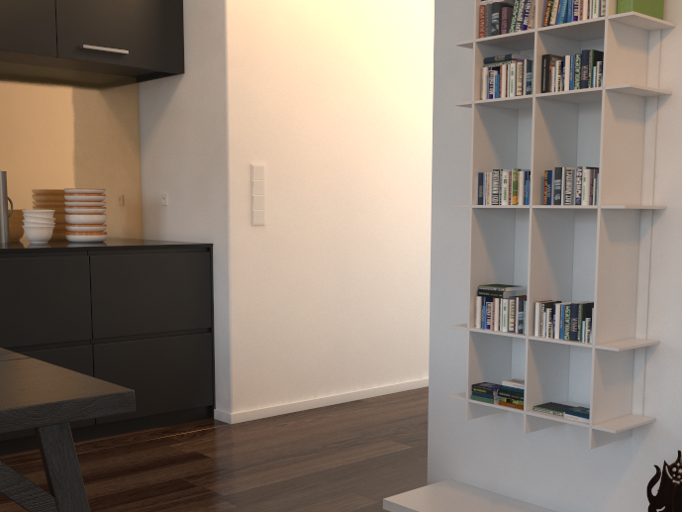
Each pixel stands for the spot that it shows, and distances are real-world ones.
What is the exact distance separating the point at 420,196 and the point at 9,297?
2.37m

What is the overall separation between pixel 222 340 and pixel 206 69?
1.32m

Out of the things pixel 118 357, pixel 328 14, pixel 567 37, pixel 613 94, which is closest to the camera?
pixel 613 94

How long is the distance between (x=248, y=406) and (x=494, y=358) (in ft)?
5.97

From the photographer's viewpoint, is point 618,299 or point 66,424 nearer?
point 66,424

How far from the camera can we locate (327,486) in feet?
10.9

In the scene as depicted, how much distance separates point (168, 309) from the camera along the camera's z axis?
425 cm

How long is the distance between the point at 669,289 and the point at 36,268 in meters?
2.61

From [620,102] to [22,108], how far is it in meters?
3.10

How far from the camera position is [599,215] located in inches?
96.7

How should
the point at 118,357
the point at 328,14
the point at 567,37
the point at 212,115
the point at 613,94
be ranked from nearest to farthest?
1. the point at 613,94
2. the point at 567,37
3. the point at 118,357
4. the point at 212,115
5. the point at 328,14

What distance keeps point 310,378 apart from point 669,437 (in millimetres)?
2402

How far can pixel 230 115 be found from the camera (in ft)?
14.0

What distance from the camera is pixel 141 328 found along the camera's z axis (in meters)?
4.15

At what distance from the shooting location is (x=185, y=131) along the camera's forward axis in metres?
4.54

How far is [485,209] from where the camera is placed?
9.37 ft

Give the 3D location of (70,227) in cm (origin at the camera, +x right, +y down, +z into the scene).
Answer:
(-133, -14, 441)

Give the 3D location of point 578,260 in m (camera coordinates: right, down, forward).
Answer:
(0.76, 0.02, 2.77)

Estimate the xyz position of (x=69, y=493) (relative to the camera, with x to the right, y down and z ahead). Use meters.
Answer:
(-0.57, 0.50, 1.83)

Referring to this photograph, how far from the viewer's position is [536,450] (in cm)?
291

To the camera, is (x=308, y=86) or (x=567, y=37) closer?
(x=567, y=37)

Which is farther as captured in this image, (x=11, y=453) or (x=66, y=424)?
(x=11, y=453)

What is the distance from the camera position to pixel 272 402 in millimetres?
4493
